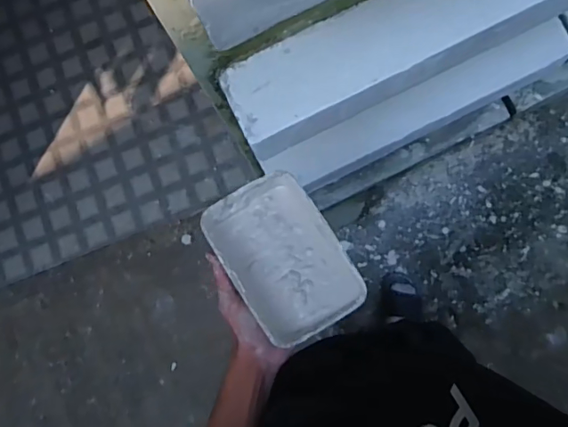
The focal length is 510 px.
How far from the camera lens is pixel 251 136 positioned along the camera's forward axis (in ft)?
1.759

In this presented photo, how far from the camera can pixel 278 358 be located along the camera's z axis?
539mm

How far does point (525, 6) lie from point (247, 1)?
375 millimetres

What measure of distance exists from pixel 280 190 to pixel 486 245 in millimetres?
1191

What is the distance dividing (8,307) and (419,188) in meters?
1.380

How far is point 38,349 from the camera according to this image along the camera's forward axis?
5.335ft

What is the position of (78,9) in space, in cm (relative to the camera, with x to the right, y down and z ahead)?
(-73.8, -73.3, 183.9)

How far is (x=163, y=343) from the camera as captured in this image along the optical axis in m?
1.635

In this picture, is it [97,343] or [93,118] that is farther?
[93,118]

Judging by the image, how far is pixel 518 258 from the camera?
61.12 inches

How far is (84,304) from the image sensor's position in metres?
1.638

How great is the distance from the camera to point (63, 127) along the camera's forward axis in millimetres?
1778

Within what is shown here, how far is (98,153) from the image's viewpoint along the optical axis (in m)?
1.745

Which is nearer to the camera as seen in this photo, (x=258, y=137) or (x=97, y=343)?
(x=258, y=137)

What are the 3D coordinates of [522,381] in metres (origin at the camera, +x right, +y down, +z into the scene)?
(0.695, 0.489, 1.479)

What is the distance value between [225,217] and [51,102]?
150.5 centimetres

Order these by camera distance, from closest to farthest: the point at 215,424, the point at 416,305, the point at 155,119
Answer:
the point at 215,424 < the point at 416,305 < the point at 155,119

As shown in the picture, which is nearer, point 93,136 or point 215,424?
point 215,424

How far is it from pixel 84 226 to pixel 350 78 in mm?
1391

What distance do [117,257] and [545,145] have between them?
141.2cm

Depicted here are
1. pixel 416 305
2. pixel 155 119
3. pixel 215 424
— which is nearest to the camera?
pixel 215 424

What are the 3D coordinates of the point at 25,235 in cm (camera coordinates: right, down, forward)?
(-86.7, 7.5, 171.2)

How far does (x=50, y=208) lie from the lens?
1725 mm
